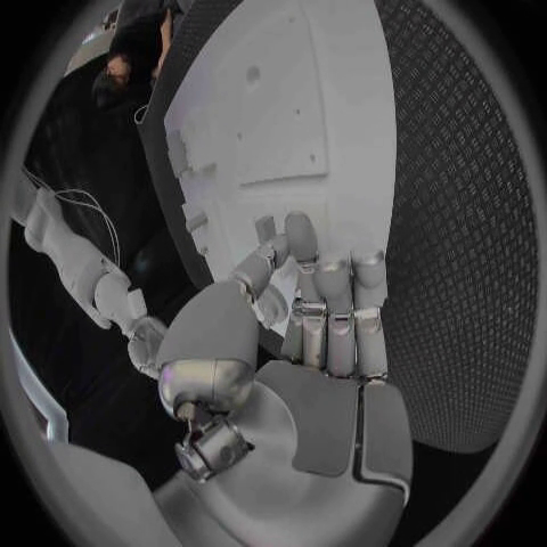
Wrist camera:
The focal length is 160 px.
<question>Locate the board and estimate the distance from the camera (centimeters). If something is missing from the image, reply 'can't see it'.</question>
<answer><296, 114>, 9.2 cm</answer>
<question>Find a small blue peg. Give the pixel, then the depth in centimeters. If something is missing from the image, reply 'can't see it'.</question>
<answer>can't see it</answer>
